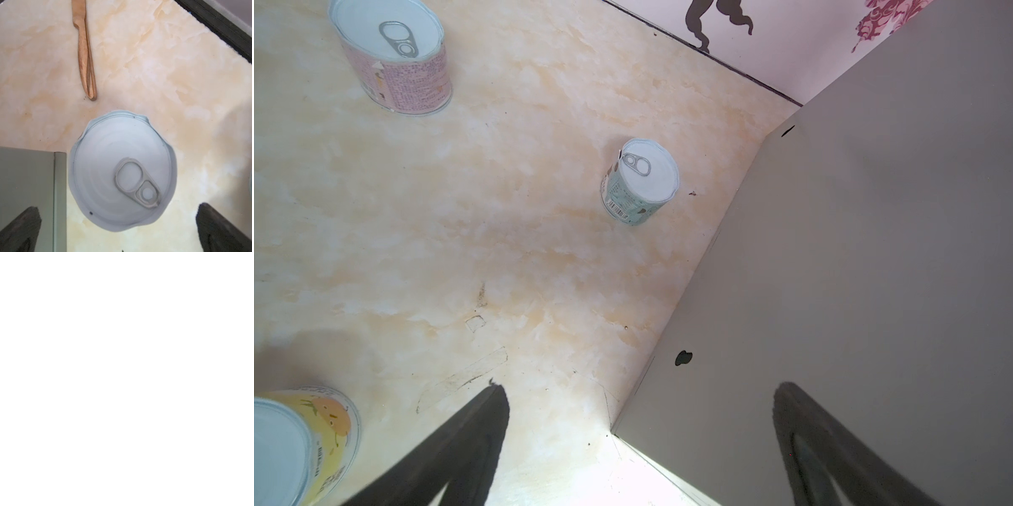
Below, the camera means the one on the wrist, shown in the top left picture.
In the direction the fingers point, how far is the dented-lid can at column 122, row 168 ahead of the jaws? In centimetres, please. 2.5
